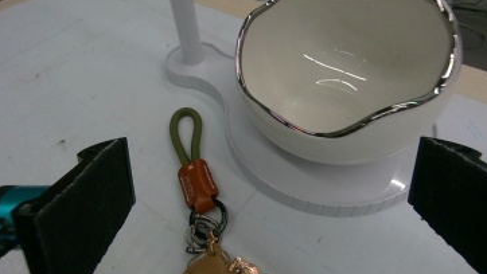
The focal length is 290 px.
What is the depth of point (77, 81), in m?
0.31
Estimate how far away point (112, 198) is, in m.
0.08
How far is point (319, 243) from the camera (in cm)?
18.9
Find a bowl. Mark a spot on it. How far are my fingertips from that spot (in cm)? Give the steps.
Where the fingertips would meet: at (262, 153), depth ~ 11.2 cm
Bowl: at (349, 50), depth ~ 22.5 cm
Ahead = object depth - fingertip depth = 22.5 - 11.2 = 11.3 cm
Right of the fingertips ~ 7.6 cm
Down from the fingertips ~ -7.3 cm
Total distance = sqrt(ahead**2 + right**2 + down**2) = sqrt(11.3**2 + 7.6**2 + (-7.3)**2) = 15.5 cm
